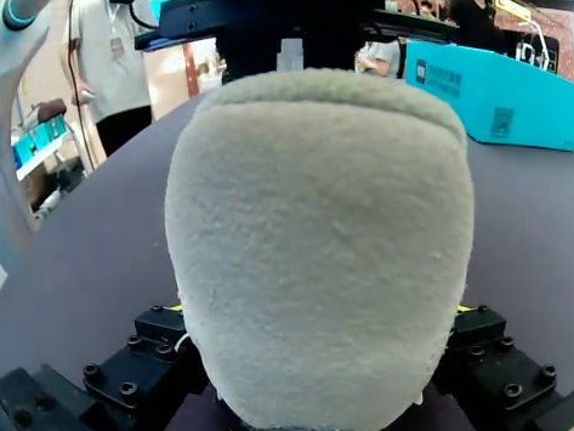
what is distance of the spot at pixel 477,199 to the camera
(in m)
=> 0.191 metres
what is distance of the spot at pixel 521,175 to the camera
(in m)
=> 0.213 metres
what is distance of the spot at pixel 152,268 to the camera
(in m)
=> 0.175 metres
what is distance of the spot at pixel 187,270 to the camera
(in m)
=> 0.053 metres
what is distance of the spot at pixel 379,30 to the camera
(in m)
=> 0.078 metres
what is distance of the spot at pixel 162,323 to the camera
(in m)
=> 0.069 metres
